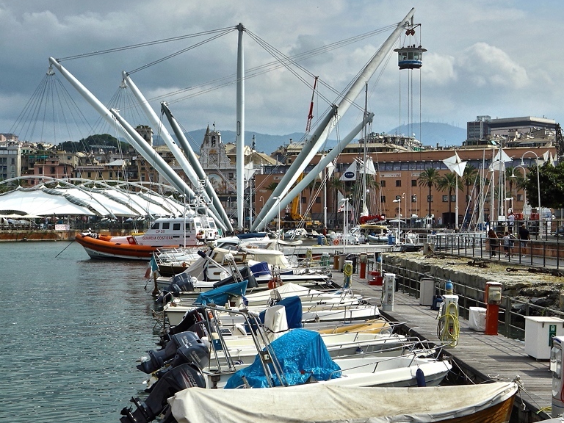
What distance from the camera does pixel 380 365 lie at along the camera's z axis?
15.8 metres

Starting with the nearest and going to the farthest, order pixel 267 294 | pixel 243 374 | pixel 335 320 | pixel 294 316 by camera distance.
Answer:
pixel 243 374
pixel 294 316
pixel 335 320
pixel 267 294

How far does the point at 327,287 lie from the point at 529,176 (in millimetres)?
42653

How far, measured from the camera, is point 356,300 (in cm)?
2487

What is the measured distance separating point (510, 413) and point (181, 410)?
5.15 meters

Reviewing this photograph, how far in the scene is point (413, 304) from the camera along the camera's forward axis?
1046 inches

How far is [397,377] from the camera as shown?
14396 mm

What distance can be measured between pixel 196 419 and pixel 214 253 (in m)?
25.7

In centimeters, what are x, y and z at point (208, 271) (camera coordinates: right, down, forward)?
(-317, 260, 3511)

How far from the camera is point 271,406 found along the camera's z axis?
1157 centimetres

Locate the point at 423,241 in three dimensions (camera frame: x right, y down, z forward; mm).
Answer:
(11798, 2486, 66291)

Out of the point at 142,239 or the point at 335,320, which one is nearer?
the point at 335,320

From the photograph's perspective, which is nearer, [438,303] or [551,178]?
[438,303]

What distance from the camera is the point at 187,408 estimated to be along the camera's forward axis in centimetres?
1132

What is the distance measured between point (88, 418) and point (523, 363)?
895 cm

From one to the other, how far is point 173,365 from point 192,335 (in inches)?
42.3

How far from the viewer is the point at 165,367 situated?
1722 centimetres

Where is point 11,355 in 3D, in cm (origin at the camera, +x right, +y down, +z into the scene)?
(-824, 439, 2496)

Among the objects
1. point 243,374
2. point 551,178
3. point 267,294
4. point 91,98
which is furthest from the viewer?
point 91,98

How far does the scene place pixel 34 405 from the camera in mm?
18299

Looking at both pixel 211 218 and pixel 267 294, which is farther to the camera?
pixel 211 218

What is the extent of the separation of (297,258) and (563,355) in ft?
126

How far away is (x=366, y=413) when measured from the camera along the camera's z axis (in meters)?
11.9
